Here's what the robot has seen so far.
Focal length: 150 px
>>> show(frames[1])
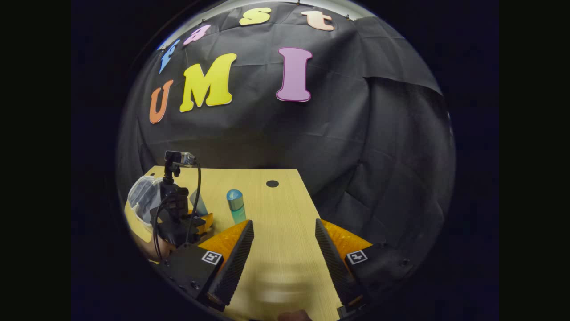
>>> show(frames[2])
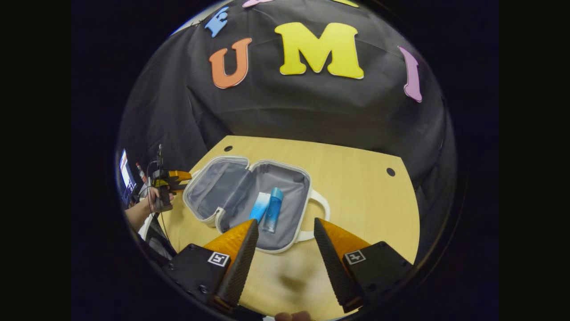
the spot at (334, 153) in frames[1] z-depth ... 0.80 metres
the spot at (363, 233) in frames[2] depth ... 0.36 metres
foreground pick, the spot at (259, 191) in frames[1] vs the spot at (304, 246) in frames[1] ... The spot at (304, 246) in frames[1]
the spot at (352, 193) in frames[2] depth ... 0.48 metres
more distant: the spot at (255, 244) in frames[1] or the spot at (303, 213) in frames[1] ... The spot at (303, 213) in frames[1]
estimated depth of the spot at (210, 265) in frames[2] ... 0.07 metres
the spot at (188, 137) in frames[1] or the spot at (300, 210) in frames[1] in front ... The spot at (300, 210) in frames[1]
